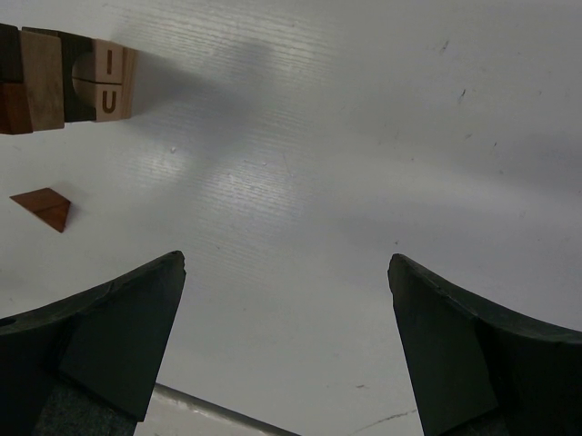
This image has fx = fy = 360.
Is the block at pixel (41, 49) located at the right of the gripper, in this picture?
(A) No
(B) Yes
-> (A)
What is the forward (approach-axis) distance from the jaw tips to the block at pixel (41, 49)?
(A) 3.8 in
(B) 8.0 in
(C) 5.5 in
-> (C)
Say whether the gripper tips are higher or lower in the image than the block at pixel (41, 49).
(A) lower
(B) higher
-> (A)
